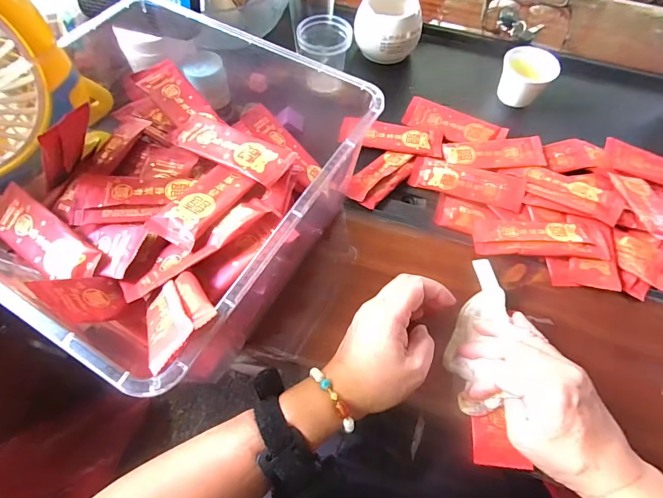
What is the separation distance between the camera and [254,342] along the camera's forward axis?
0.386 meters

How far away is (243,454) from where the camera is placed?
27.3cm

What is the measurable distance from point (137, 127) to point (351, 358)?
31.9cm

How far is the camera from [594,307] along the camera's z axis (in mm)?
395

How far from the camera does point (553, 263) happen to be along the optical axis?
0.413 m

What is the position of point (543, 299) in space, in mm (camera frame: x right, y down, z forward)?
(223, 53, 396)

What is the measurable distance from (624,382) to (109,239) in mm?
497

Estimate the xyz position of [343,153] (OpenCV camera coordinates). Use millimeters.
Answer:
(10, -75, 298)

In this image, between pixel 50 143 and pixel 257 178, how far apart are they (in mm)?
163

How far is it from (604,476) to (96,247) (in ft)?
1.428

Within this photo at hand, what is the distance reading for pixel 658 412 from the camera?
0.349 meters

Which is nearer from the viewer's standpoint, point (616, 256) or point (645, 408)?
point (645, 408)

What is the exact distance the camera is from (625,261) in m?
0.408

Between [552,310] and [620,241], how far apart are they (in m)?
0.128

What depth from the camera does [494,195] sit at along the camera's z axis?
46.1cm

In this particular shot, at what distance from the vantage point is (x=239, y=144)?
0.376 meters

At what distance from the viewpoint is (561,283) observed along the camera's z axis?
40.3 centimetres

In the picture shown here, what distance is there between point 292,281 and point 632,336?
0.352 metres

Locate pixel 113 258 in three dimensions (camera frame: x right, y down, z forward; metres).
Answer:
(-0.185, 0.008, 0.319)

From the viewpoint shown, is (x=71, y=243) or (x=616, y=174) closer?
(x=71, y=243)

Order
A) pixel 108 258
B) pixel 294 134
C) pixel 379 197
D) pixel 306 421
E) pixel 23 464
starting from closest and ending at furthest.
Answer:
1. pixel 306 421
2. pixel 108 258
3. pixel 379 197
4. pixel 294 134
5. pixel 23 464

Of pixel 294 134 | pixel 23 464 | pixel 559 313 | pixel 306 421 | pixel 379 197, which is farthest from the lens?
pixel 23 464

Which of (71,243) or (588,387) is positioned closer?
(588,387)
